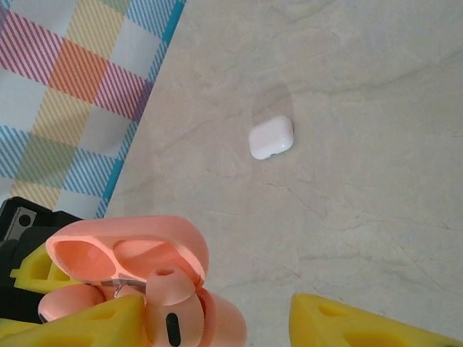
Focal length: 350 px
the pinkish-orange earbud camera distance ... 9 centimeters
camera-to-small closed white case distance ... 42 centimeters
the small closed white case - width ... 6 centimeters
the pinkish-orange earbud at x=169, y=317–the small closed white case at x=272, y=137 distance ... 35 centimeters
